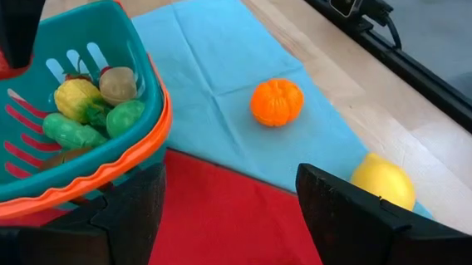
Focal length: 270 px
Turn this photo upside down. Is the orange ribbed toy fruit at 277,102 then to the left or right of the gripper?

left

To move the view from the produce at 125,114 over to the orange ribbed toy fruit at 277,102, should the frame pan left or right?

right

